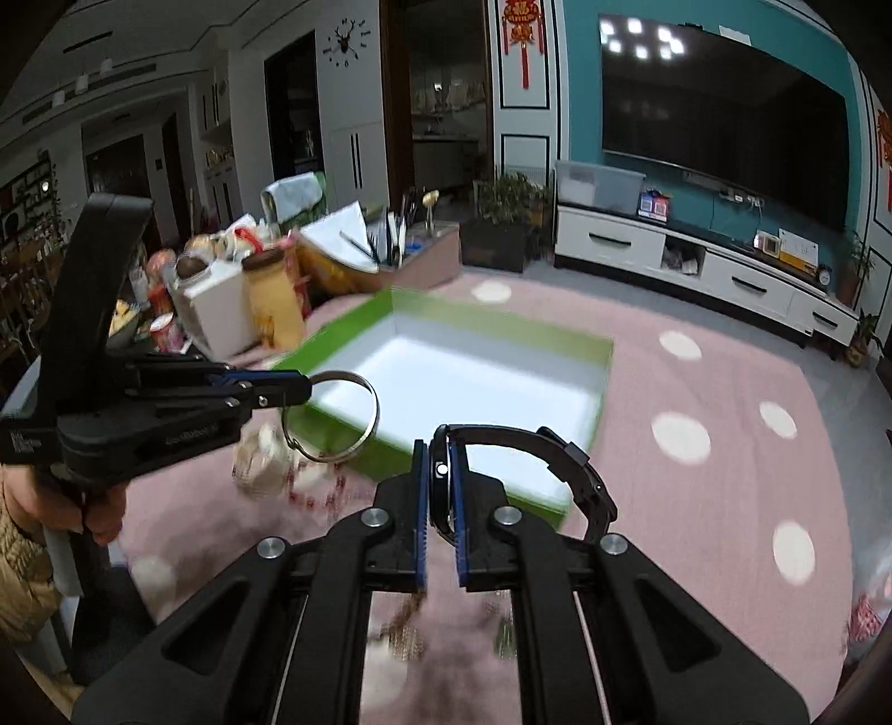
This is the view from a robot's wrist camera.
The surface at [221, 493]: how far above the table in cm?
Its height is 0.0 centimeters.

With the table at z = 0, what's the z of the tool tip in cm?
The tips are 14.1 centimeters up.

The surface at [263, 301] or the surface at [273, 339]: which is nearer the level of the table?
The surface at [273, 339] is lower.

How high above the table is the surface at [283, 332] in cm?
Its height is 2.4 centimeters.

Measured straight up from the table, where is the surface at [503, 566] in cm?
Its height is 17.4 centimeters.

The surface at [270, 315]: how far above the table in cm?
Its height is 5.5 centimeters.

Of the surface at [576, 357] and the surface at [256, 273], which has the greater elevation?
It's the surface at [256, 273].

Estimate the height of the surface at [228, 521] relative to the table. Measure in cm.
Its height is 0.0 centimeters.

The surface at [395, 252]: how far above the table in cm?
It's 7.4 centimeters up.

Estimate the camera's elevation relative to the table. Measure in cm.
It's 24.7 centimeters up.

